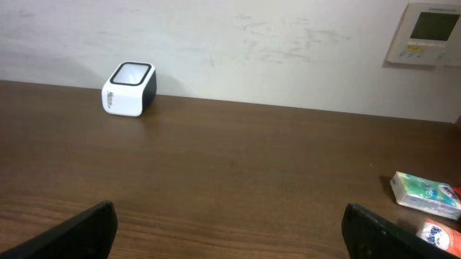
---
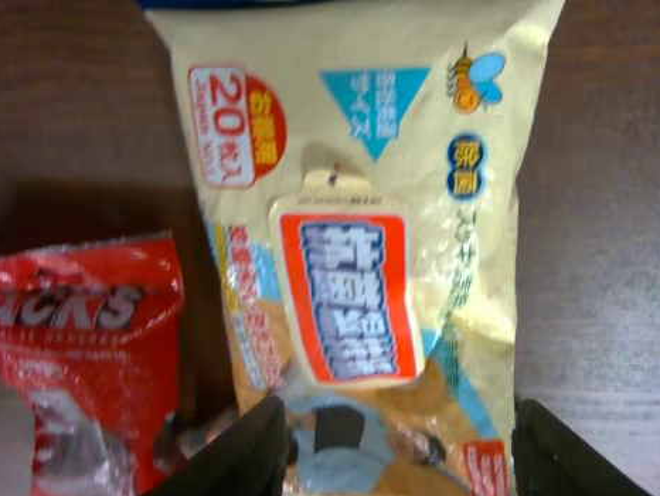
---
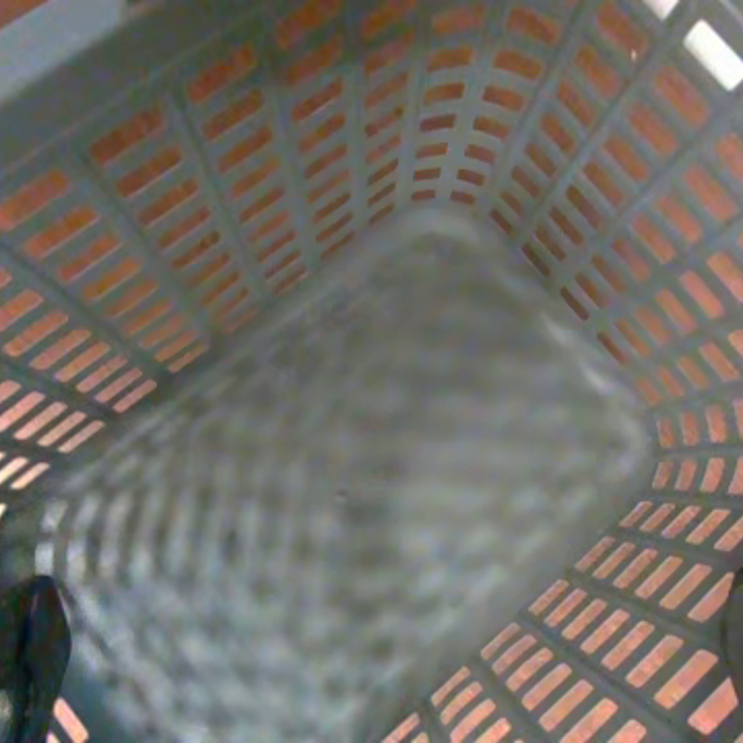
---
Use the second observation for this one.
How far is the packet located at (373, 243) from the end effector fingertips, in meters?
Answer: The distance separating the packet located at (373, 243) from the fingertips is 0.064 m.
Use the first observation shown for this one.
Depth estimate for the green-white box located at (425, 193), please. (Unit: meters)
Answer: From the lens, the green-white box located at (425, 193) is about 0.322 m away.
